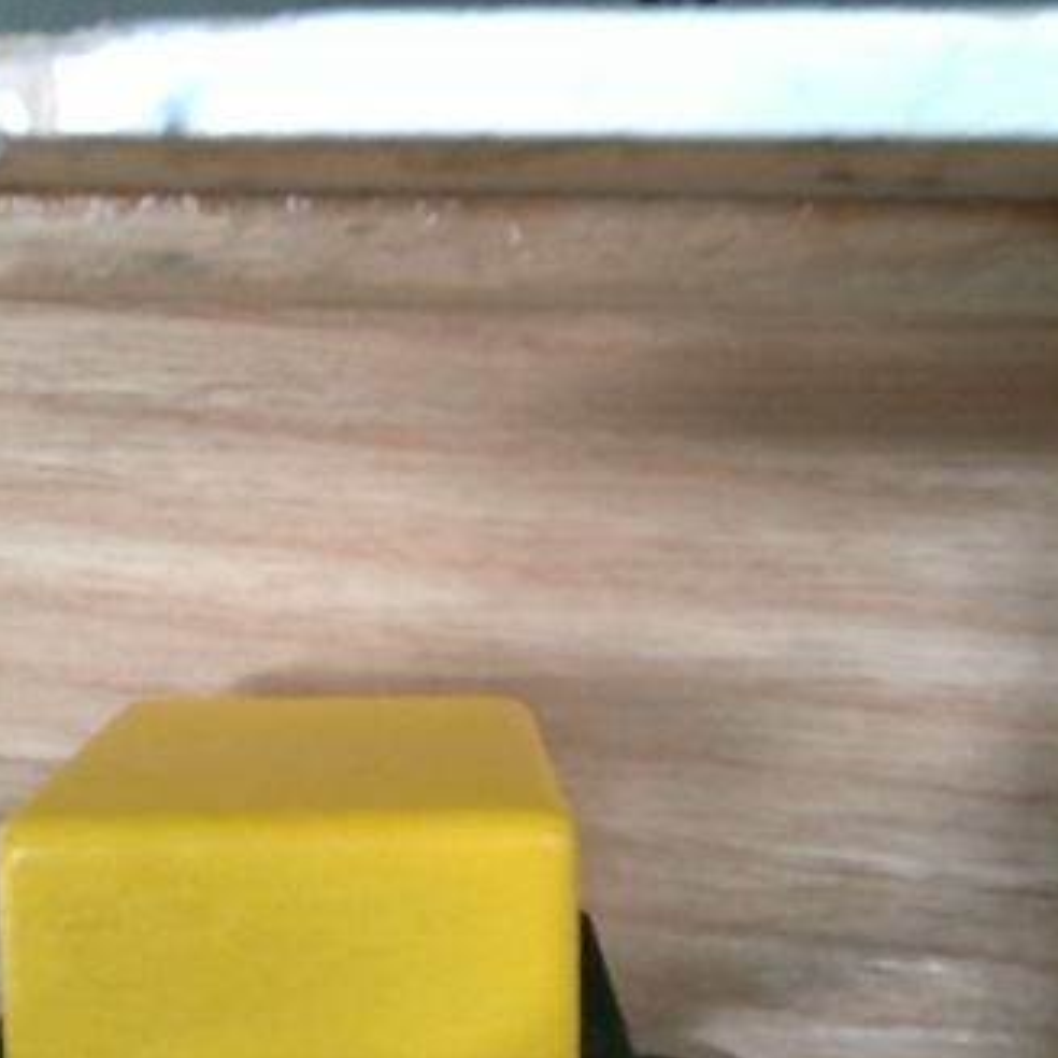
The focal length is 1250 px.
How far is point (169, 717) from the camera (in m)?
0.142
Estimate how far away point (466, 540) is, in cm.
16.7
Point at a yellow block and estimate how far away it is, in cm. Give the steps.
Position in the image: (291, 1046)
Edge pixels: (4, 1011), (575, 1011)
Span in pixels = 575 − 4 = 571 px
Physical span ≈ 4.7 cm
Depth = focal length × physical span / span in pixels = 1250 × 4.7 / 571 = 10.3 cm
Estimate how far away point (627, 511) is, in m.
0.163
